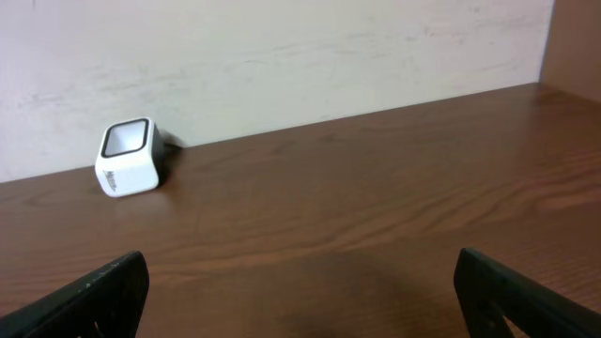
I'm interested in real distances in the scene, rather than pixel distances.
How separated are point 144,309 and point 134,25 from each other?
0.448 m

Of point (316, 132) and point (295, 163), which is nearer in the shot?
point (295, 163)

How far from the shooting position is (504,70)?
613mm

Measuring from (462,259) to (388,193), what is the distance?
0.298 metres

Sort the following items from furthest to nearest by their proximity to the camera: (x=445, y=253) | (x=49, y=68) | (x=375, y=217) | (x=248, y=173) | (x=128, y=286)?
1. (x=49, y=68)
2. (x=248, y=173)
3. (x=375, y=217)
4. (x=445, y=253)
5. (x=128, y=286)

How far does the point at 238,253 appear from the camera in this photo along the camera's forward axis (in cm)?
33.8

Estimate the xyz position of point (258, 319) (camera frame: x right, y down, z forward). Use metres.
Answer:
(-0.034, 0.132, 0.264)

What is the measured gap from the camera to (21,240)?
0.432 meters

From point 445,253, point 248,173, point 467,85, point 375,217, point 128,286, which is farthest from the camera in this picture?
point 467,85

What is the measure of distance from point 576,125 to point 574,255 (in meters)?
0.291

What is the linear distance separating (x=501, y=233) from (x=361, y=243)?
13.9 cm

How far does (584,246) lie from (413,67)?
1.366 ft

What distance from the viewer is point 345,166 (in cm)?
45.7

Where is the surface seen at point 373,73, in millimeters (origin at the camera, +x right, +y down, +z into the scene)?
(146, -182, 588)

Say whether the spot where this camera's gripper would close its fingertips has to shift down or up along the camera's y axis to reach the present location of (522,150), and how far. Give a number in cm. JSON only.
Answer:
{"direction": "up", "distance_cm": 5.8}

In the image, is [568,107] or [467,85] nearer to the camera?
[568,107]

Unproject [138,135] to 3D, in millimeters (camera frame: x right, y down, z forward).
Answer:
(-267, -54, 509)

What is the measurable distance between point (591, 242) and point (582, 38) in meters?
0.437

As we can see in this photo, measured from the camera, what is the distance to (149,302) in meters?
0.301

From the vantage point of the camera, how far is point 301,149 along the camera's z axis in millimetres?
530

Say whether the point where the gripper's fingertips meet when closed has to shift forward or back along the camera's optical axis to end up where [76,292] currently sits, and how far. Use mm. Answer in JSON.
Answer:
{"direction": "back", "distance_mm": 26}

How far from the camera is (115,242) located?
15.42 inches

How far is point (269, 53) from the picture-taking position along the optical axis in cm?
55.0

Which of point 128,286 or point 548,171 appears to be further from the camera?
point 548,171

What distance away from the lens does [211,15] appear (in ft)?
1.676

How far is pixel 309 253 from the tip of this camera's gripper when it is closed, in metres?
0.234

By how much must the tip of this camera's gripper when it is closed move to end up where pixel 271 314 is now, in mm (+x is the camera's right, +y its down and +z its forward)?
(-23, 94, 173)
